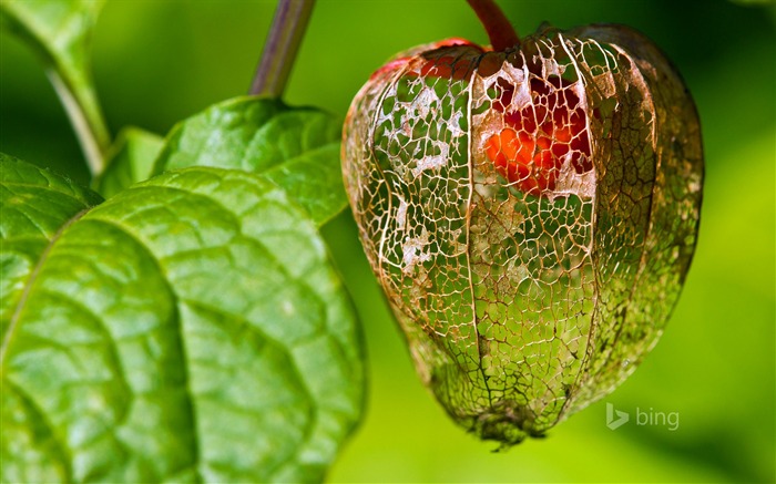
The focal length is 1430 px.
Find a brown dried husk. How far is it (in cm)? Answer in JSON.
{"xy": [512, 248], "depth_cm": 16.3}
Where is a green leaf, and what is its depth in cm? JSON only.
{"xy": [265, 148], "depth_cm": 18.0}
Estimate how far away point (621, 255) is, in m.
0.167
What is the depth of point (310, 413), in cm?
13.3
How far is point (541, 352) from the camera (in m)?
0.165
